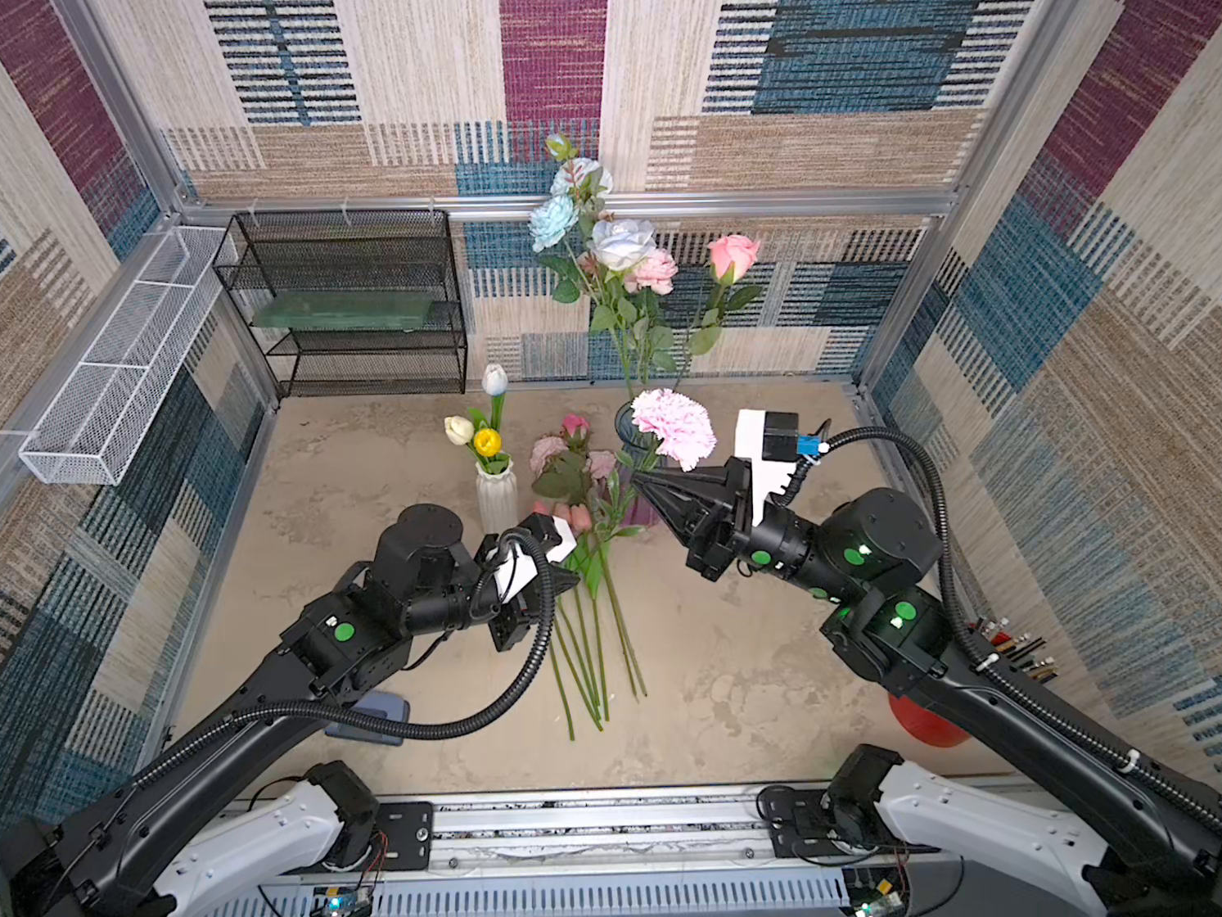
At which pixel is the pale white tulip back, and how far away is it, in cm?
(495, 382), 81.4 cm
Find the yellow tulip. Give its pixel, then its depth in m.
(488, 442), 0.737 m
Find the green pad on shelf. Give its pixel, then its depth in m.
(285, 309), 1.001 m
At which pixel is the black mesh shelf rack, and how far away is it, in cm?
(368, 301), 108.7 cm
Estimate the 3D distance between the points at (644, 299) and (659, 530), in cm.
38.8
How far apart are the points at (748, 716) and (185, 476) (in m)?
0.913
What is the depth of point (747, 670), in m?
0.878
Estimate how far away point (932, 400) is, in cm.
107.1
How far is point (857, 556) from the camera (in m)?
0.465
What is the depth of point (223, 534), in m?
1.085
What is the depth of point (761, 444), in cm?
47.8
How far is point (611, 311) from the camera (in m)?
0.798
